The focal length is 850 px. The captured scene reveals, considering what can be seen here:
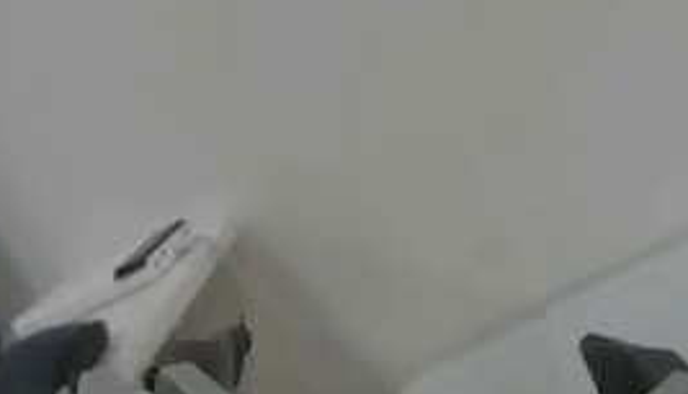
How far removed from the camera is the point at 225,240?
76.5cm

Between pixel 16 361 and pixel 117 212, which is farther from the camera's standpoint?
pixel 117 212

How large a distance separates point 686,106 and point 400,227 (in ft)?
0.848

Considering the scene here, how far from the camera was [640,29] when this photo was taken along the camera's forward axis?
0.653 metres

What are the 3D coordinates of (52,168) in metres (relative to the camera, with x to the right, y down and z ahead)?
(-0.263, -0.027, 0.781)

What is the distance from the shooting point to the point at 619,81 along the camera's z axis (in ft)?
2.198

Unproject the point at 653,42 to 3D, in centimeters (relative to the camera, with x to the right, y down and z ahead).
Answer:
(24.6, -12.2, 65.5)

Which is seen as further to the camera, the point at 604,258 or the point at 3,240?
the point at 3,240

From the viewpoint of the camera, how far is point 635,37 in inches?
25.83

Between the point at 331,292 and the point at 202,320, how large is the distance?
12.6 centimetres

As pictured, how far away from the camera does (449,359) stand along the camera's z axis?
0.746m

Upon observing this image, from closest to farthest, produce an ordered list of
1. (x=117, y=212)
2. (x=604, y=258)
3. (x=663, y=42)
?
(x=663, y=42) < (x=604, y=258) < (x=117, y=212)

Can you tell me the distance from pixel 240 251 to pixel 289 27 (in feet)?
0.686

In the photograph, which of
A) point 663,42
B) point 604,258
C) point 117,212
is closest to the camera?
point 663,42

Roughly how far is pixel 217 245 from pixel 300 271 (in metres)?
0.080

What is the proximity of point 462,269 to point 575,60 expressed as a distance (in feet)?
0.676

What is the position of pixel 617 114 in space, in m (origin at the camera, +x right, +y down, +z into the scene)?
(0.223, -0.067, 0.679)

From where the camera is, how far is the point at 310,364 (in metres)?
0.802

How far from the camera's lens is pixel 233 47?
71.5 cm

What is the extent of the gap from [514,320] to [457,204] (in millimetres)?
113

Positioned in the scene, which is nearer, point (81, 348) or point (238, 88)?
point (81, 348)

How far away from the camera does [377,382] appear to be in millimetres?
797

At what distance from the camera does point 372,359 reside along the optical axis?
0.790 meters
